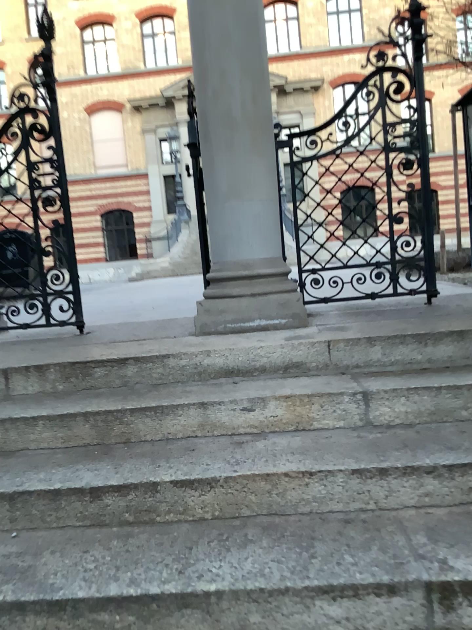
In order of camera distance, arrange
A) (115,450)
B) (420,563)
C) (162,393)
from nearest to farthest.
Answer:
(420,563)
(115,450)
(162,393)

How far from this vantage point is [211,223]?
109 inches

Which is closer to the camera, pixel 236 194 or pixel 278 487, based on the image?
pixel 278 487

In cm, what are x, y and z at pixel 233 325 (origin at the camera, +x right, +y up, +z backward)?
(-1, -8, -257)

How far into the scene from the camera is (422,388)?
5.96 feet

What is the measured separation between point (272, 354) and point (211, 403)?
0.37 meters

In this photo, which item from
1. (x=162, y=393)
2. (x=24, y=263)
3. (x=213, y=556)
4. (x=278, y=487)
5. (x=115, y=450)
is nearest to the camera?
(x=213, y=556)

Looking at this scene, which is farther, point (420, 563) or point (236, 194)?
point (236, 194)

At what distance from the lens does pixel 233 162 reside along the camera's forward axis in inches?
103

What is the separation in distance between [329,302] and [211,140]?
1.28 m

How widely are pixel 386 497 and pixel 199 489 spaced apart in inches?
21.0

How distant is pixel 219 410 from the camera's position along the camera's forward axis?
74.4 inches

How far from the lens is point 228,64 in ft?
8.50

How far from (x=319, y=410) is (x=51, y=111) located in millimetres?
2518

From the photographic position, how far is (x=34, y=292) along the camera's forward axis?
3398 mm

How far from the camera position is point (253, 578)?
123cm

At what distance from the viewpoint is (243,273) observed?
8.69ft

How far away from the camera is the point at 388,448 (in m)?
1.60

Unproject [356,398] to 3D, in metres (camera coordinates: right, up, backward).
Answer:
(0.42, -0.31, -1.80)

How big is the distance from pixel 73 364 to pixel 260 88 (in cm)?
162

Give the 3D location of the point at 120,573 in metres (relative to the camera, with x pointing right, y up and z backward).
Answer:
(-0.29, -0.66, -1.31)

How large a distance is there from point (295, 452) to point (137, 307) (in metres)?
2.98

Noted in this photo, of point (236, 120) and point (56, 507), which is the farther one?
point (236, 120)
